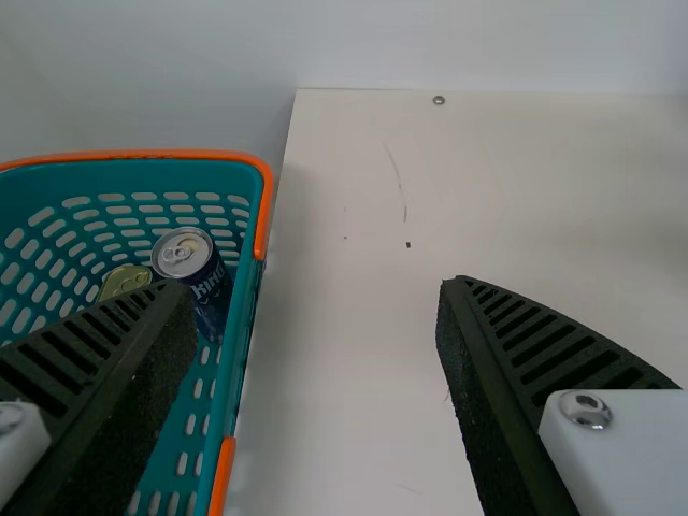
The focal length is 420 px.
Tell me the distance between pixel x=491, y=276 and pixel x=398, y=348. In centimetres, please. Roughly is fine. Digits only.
11

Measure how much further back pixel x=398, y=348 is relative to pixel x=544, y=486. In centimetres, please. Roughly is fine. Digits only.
27

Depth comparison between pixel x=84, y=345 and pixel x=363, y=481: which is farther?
pixel x=363, y=481

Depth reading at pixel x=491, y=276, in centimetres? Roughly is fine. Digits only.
36

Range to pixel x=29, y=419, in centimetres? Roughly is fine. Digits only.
6

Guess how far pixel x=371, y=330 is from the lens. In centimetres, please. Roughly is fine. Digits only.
34

